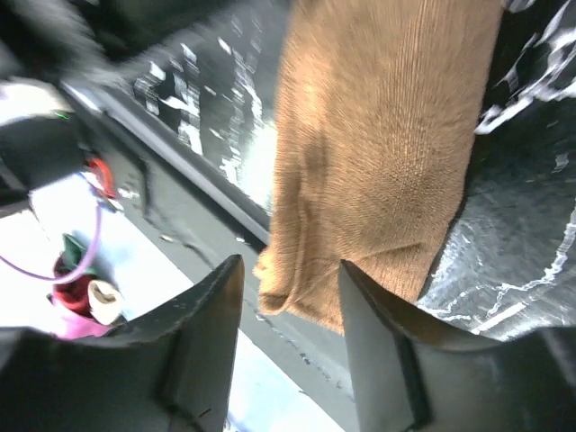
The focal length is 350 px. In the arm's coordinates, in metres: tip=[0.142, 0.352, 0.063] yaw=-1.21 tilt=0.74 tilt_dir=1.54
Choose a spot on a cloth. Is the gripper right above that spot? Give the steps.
Cloth: at (353, 198)
Spot straight below the gripper: (325, 234)
Error right in the image ≈ 0.012 m
Error up in the image ≈ 0.024 m
Image right, in the arm's axes = (cos(yaw), sin(yaw)) = (cos(-1.21), sin(-1.21)) = (0.353, -0.936)
Image up, in the arm's axes = (-sin(yaw), cos(yaw)) = (0.936, 0.353)
Move = error right × image right + error up × image up = 0.012 × (0.353, -0.936) + 0.024 × (0.936, 0.353) = (0.027, -0.003) m
Goal = tip + move = (0.142, 0.352) + (0.027, -0.003) = (0.169, 0.349) m
Distance to move = √(0.027² + (-0.003)²) = 0.027 m
Lined up (within 0.02 m)? 0.027 ≥ 0.02, so no
